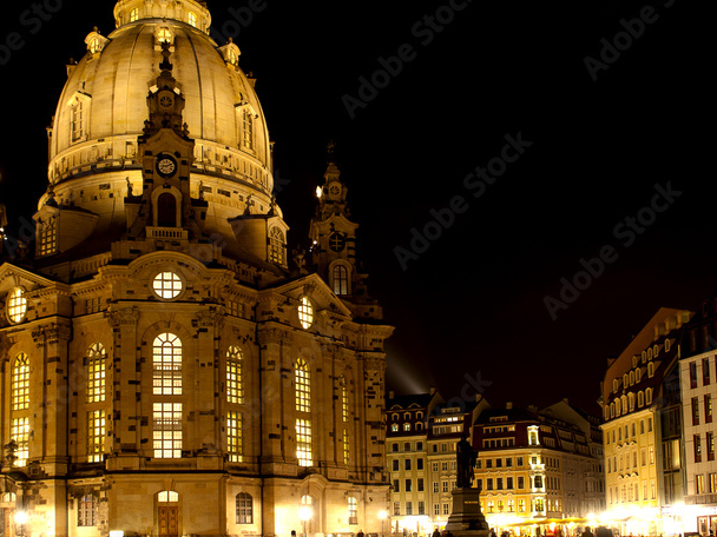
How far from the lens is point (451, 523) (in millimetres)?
74951

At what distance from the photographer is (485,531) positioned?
7325 cm

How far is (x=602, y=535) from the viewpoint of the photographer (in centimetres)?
4583

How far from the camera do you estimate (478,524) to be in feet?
243
